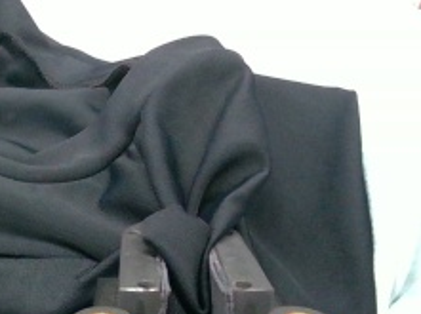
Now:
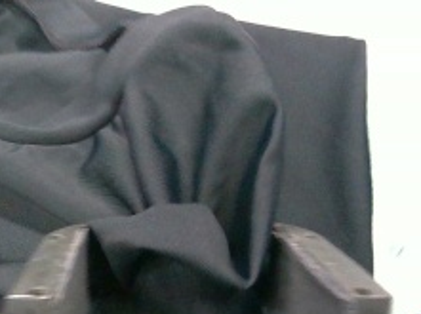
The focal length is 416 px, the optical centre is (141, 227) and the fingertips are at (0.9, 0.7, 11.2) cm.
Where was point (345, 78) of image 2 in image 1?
[340, 125]
